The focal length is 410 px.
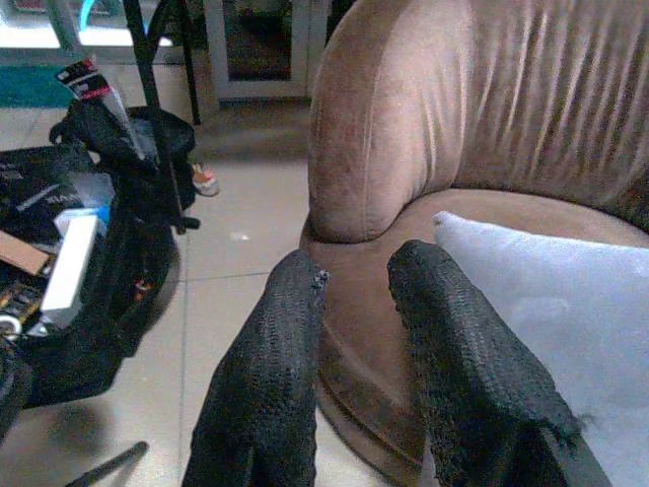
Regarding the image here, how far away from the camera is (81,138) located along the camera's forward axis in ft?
3.04

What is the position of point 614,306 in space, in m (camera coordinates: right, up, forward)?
(0.197, -0.044, 0.281)

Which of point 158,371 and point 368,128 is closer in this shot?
point 368,128

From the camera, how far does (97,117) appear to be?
3.118 ft

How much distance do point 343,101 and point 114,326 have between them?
601mm

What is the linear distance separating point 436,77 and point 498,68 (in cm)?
13.0

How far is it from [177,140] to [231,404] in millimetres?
1158

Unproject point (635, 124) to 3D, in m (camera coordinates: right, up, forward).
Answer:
(0.523, 0.202, 0.694)

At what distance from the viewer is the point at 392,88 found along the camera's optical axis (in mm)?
556

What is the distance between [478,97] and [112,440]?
0.91 metres

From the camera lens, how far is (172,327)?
3.063ft

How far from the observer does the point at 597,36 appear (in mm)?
667

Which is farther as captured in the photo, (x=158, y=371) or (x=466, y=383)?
(x=158, y=371)

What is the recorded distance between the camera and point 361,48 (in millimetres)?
552

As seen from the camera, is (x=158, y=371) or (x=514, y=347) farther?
(x=158, y=371)

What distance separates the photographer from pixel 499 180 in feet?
2.57

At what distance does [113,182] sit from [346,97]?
0.65 meters

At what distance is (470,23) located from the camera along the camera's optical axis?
64.5 cm

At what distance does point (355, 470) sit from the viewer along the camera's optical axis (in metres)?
0.77

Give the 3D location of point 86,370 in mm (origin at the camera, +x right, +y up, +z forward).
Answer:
(-458, -242, 772)

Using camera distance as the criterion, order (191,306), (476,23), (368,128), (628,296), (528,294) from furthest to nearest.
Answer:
(191,306) > (476,23) > (368,128) > (528,294) > (628,296)

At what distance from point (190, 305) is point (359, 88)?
0.67m

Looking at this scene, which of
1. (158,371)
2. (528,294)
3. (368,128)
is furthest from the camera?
(158,371)
